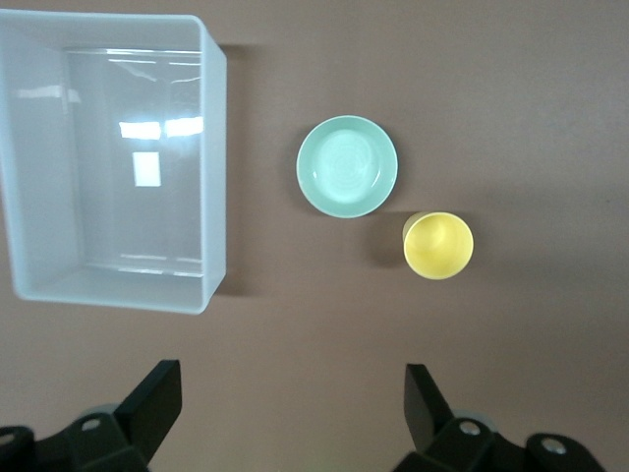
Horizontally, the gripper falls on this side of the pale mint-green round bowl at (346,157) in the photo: left
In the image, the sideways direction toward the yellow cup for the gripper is right.
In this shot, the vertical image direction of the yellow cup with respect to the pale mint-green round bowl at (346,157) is down.
